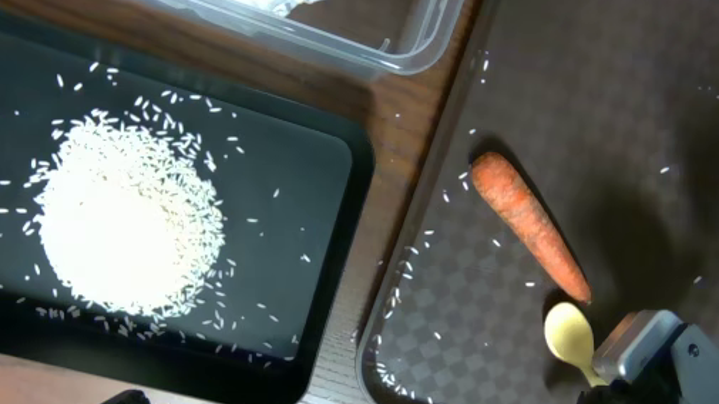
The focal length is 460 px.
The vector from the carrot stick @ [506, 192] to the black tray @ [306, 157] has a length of 13 cm.
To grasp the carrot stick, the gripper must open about 2 cm.
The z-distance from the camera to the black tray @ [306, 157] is 30 cm.
